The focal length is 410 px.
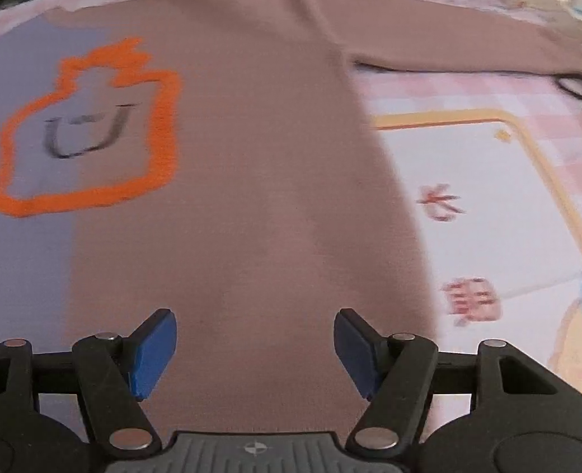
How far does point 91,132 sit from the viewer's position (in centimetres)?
25.7

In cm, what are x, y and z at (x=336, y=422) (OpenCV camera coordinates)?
(2.1, 8.1, 17.0)

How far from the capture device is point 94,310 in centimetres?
19.2

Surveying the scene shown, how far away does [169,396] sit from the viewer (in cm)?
17.3

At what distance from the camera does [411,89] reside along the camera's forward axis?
0.295 meters

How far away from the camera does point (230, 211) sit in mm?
224

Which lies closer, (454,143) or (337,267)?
(337,267)

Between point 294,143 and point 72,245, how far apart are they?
0.144 meters

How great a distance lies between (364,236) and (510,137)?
0.153m

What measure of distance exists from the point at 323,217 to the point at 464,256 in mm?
83

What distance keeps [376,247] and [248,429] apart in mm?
111

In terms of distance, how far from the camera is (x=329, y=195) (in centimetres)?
23.3

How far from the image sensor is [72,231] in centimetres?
21.6

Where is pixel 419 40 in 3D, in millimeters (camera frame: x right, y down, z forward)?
(116, -169, 326)

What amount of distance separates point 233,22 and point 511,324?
1.033ft

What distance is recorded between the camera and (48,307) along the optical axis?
19.0cm

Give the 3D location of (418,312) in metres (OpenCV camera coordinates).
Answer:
(0.064, 0.038, 0.200)

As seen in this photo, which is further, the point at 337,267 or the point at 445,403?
the point at 337,267

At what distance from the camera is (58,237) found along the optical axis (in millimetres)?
213

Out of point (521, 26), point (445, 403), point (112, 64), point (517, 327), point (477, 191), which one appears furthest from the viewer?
point (521, 26)

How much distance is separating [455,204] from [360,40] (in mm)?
168

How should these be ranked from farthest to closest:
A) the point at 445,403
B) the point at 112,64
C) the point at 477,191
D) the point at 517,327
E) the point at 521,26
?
the point at 521,26 > the point at 112,64 > the point at 477,191 > the point at 517,327 > the point at 445,403

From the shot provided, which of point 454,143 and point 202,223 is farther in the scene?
point 454,143
